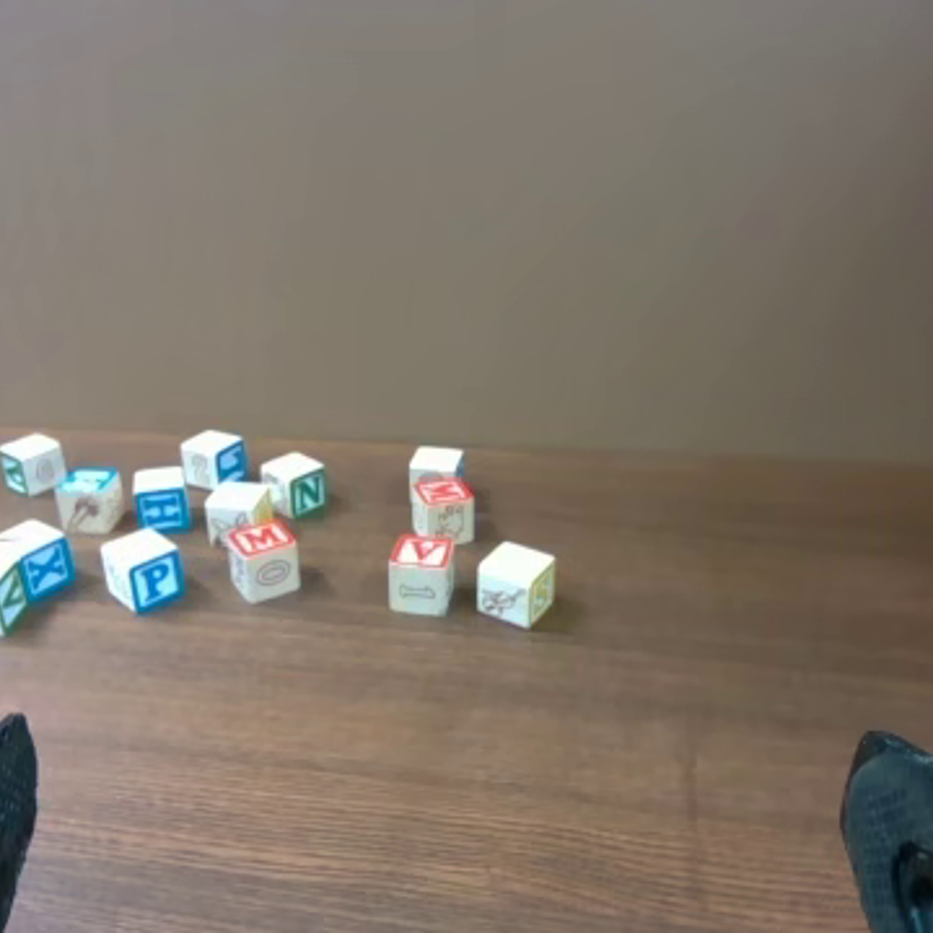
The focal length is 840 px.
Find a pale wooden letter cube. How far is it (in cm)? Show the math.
Position in the image: (423, 555)
Edge pixels: (419, 614), (425, 536)
Size in the image = √((425 − 419)² + (614 − 536)²) = 78 px
True size ≈ 4.1 cm
Distance = focal length × true size ÷ size in the image = 840 × 4.1 ÷ 78 = 44.2 cm
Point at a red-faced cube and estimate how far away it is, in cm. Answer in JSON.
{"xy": [444, 504], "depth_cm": 49.3}
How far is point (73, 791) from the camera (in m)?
0.334
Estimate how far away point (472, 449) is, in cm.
62.8
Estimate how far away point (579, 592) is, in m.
0.460
